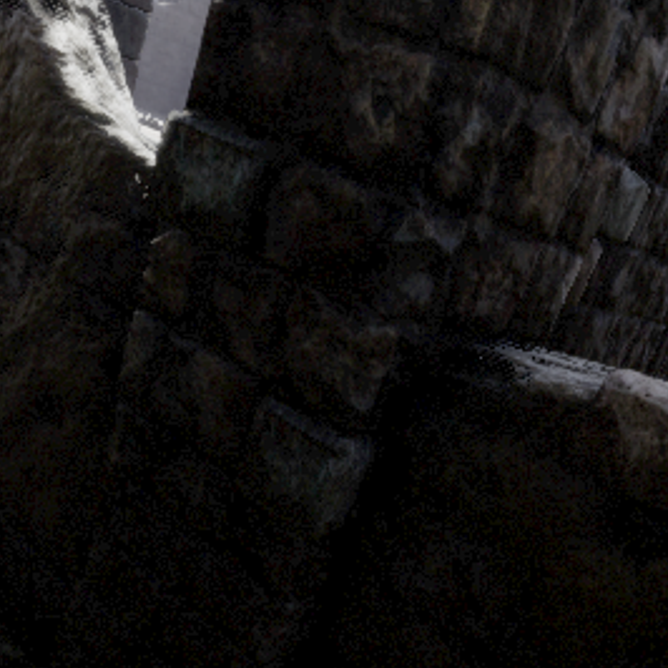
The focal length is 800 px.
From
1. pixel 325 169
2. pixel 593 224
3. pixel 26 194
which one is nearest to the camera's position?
pixel 325 169

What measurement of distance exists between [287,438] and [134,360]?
3.34 feet

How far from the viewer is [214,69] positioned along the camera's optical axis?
11.2 feet

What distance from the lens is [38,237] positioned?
4939 millimetres

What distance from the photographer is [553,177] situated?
3213mm

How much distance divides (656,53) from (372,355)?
1.74 meters

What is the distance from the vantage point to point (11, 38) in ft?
16.7

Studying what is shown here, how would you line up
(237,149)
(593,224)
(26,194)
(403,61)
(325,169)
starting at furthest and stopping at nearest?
(26,194) > (593,224) > (237,149) > (325,169) > (403,61)

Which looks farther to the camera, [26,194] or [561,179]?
[26,194]

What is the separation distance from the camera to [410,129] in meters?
2.77

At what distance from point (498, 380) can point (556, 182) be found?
33.7 inches

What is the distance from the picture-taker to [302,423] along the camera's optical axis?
9.96 feet

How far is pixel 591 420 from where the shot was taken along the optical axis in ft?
8.71

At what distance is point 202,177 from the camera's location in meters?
3.39

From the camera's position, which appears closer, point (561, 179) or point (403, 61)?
point (403, 61)

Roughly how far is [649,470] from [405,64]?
5.09 ft

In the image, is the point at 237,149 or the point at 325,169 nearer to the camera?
the point at 325,169

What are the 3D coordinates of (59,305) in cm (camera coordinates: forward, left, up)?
(466, 150, 12)

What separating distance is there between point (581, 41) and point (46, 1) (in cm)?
363

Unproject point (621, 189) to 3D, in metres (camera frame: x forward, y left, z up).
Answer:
(4.43, -1.57, 0.76)

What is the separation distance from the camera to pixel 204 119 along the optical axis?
3.44 m

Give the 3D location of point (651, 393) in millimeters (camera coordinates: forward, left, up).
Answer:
(2546, -1038, -198)

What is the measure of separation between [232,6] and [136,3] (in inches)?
265
